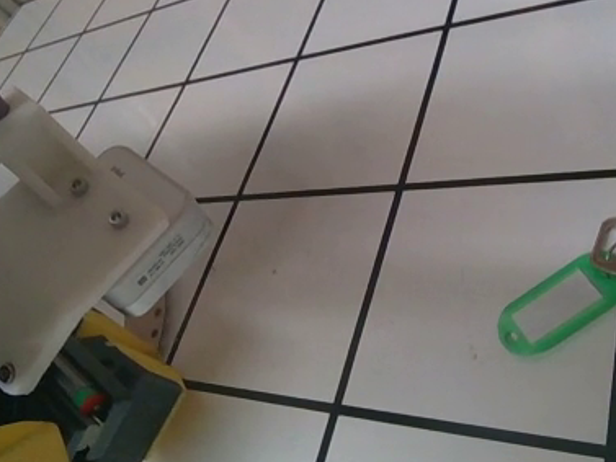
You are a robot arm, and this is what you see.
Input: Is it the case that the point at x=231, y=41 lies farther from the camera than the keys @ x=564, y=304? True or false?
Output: True.
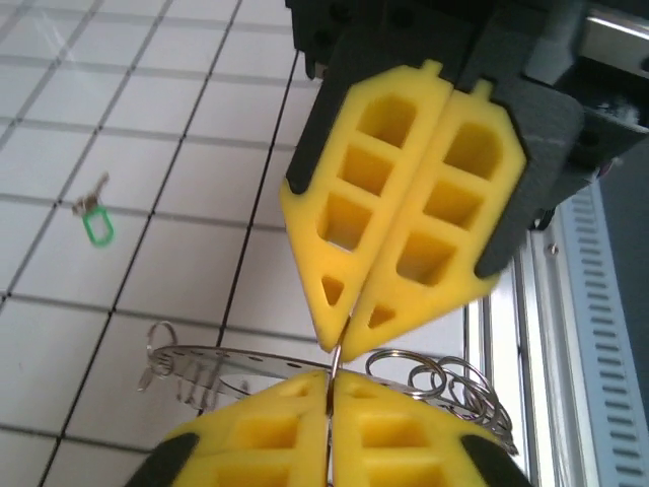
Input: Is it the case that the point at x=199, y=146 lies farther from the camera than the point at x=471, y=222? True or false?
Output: True.
